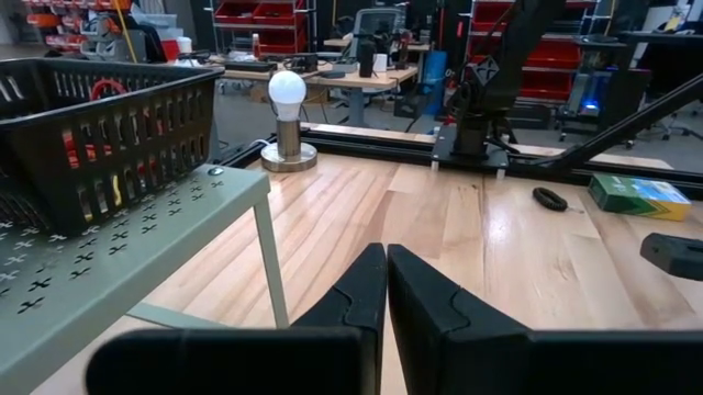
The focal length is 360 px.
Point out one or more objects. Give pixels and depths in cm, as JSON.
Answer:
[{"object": "green shelf", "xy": [131, 258], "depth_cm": 13.5}]

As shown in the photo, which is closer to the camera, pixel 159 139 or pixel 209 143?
pixel 159 139

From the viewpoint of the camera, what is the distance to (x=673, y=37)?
2686 millimetres

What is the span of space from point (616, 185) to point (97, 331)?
60.2 centimetres

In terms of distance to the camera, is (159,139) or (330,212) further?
(330,212)

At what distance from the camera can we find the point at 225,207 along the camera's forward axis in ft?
0.57

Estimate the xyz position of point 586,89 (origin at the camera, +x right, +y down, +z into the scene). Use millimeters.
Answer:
(2239, -1077, 3405)

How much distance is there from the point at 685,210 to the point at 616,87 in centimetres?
328.1

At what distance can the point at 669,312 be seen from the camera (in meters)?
0.32

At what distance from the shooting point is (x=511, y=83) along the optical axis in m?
0.52

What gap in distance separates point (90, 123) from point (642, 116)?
0.63m

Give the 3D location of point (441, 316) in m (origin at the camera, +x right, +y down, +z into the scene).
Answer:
(0.015, 0.021, 0.063)

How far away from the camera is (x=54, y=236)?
14.5 centimetres

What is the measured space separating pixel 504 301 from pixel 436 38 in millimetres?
3954

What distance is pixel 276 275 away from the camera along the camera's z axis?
0.24m

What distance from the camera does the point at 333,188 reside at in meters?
0.54

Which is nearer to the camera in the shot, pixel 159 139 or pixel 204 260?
pixel 159 139

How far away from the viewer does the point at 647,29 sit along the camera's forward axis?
310.1cm
